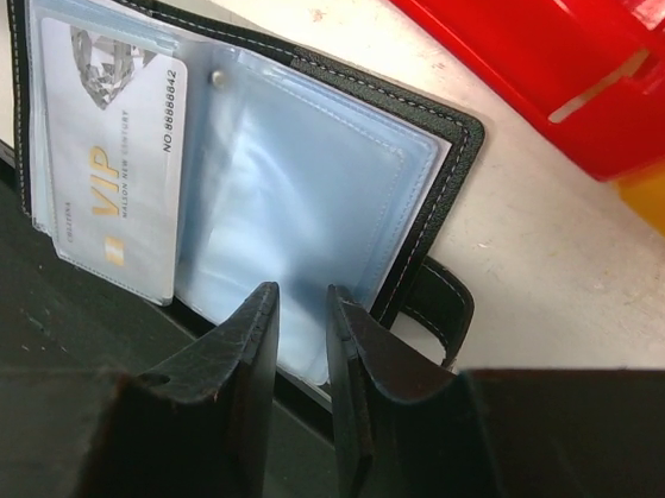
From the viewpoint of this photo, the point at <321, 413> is 0.189 meters away.
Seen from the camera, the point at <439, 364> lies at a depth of 0.153 meters.
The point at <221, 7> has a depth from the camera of 0.137 meters.
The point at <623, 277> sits 0.123 meters from the camera.
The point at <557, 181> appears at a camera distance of 0.121 meters.
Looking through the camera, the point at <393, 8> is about 0.120 meters away.
